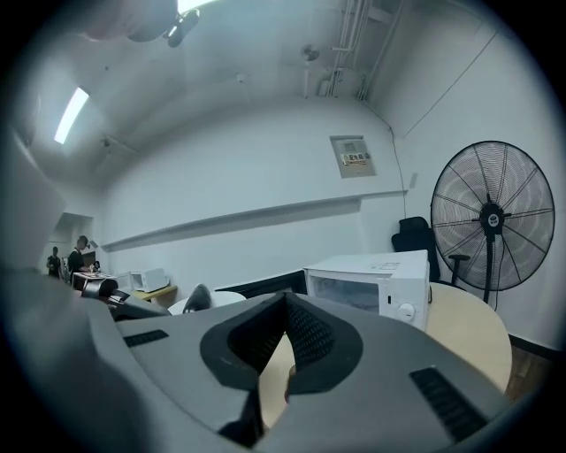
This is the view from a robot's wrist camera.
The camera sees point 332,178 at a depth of 1.30 m.
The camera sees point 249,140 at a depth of 1.37 m.
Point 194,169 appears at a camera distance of 1.35 m.
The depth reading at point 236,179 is 1.32 m.
